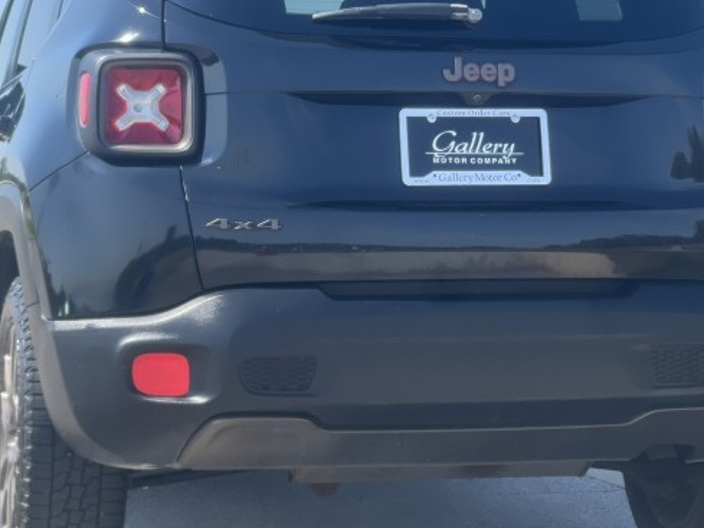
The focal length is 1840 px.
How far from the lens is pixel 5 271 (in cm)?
527

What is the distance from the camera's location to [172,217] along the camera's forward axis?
4299 mm

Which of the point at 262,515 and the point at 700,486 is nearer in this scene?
the point at 700,486

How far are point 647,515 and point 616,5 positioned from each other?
1.74 meters

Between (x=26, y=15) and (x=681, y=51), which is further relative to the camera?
(x=26, y=15)

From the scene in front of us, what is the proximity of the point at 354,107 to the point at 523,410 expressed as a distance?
83 cm

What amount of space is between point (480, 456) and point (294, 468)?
0.45 meters

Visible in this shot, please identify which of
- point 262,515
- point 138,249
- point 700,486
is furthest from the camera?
point 262,515

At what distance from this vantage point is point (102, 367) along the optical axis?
14.4ft

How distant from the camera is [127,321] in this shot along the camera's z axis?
4344mm

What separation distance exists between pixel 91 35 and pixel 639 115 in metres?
1.37

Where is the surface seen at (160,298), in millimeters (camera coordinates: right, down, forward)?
(-447, 80, 4313)

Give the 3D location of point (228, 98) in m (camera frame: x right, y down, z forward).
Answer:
(-0.29, -0.39, 4.36)

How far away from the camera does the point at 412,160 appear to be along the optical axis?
173 inches

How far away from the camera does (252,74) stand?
14.3ft

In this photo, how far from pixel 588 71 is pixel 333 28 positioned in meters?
0.64

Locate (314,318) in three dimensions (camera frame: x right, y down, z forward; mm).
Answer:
(-86, 126, 4270)

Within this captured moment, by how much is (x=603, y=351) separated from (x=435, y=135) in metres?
0.66

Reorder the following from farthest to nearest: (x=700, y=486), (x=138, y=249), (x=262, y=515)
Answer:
(x=262, y=515) → (x=700, y=486) → (x=138, y=249)

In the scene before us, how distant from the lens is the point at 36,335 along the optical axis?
462cm

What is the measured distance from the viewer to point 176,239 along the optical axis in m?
4.29

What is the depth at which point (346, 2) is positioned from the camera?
4.55 metres
